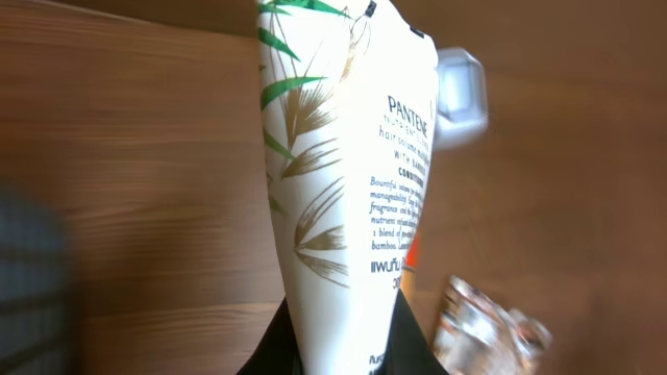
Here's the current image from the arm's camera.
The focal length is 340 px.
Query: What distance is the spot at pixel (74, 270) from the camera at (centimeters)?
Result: 37.8
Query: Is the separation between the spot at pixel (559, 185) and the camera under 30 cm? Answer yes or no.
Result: No.
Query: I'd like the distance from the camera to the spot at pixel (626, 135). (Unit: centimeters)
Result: 69.6
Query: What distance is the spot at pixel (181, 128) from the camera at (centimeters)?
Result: 44.6
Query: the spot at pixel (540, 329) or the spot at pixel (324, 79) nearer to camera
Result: spot at pixel (324, 79)
